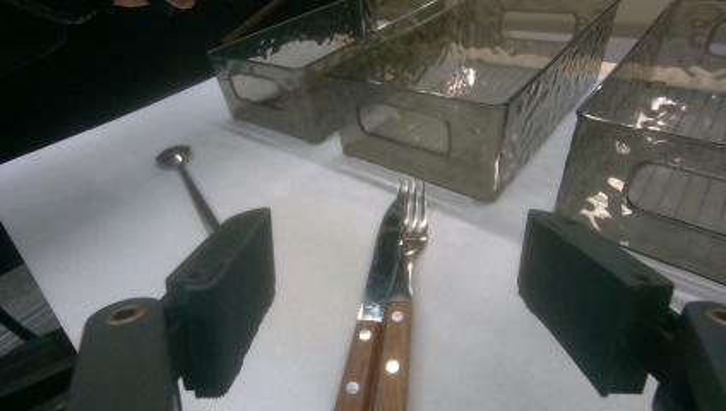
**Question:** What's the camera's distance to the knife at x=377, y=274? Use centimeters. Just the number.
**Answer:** 22.1

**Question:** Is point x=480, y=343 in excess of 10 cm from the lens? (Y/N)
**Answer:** Y.

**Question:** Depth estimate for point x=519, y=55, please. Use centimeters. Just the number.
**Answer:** 44.3

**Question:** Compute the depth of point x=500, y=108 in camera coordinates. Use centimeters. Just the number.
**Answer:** 22.0

